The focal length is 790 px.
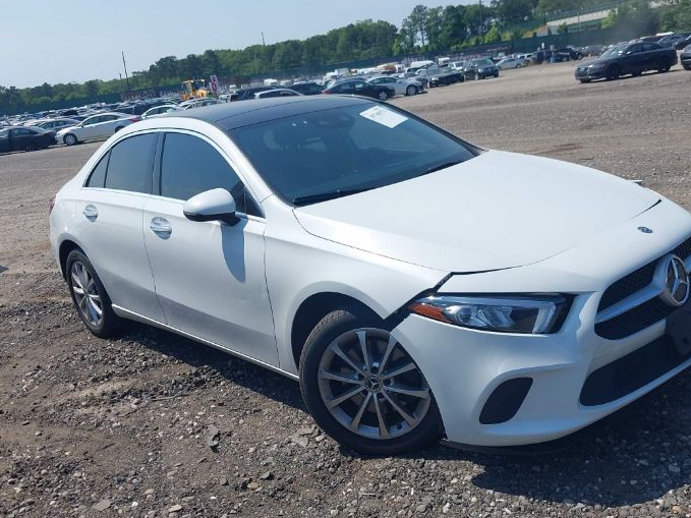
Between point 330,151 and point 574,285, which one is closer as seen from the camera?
point 574,285

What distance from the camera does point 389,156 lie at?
4.82 meters

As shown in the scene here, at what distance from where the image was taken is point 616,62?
3042 cm

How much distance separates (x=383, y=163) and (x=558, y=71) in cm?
5088

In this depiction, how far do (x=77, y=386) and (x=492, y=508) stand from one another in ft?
10.6

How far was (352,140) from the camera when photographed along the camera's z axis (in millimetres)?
4891

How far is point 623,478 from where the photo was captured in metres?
3.38

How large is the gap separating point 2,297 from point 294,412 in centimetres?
475

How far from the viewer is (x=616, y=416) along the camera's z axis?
3.88m

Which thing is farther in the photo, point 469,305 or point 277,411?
point 277,411

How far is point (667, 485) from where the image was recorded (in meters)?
3.28

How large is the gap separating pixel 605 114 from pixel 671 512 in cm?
1605

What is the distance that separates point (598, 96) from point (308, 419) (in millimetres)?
21741

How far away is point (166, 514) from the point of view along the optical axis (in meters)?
3.69

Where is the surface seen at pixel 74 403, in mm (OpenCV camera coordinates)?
(-1750, 934, 5160)

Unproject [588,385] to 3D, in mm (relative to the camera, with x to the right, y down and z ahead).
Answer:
(1024, 531, 3307)

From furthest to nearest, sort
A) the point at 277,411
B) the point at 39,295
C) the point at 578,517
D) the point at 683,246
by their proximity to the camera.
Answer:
the point at 39,295 → the point at 277,411 → the point at 683,246 → the point at 578,517

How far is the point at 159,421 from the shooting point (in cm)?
470

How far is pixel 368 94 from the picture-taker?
45109 millimetres

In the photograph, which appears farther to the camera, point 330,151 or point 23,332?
point 23,332

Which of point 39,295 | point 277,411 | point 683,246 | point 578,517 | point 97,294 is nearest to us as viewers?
point 578,517

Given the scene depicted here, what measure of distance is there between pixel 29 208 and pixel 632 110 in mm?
13175

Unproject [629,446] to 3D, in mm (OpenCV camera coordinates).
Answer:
(1302, 858, 3601)
